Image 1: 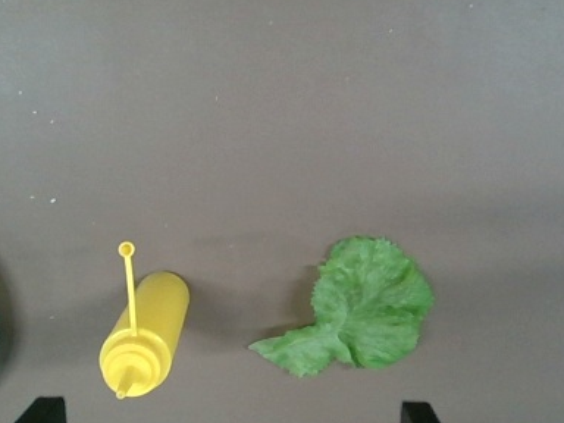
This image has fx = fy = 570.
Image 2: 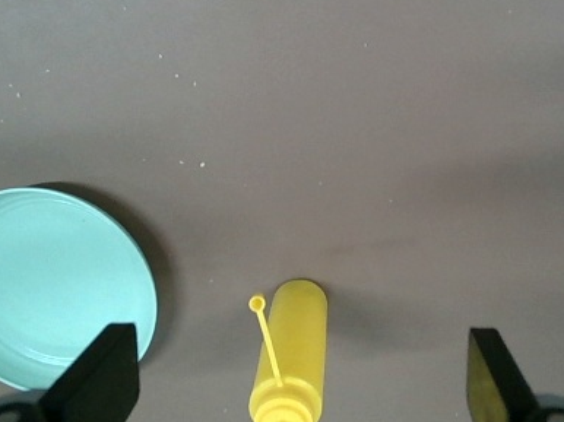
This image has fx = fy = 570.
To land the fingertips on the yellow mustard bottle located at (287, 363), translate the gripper 0.03 m left, 0.12 m down and 0.20 m forward.
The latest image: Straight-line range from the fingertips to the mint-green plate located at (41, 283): 0.44 m.
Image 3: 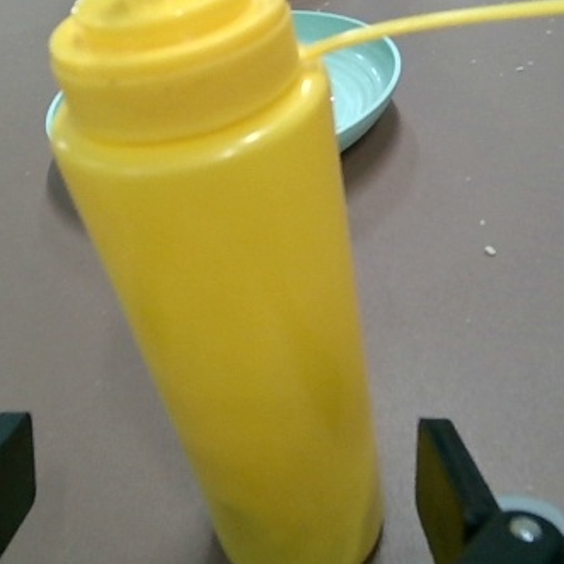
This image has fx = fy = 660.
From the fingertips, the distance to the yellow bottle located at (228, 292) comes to 0.07 m.
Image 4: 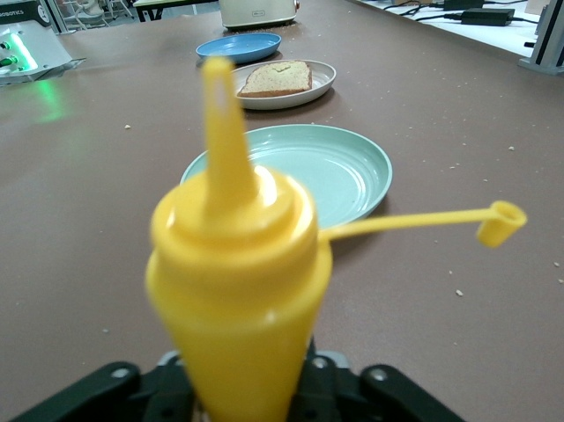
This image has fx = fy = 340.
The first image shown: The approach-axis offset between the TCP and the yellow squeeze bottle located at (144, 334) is 0.21 m.
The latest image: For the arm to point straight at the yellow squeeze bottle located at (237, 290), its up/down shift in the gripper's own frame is 0.06 m up.
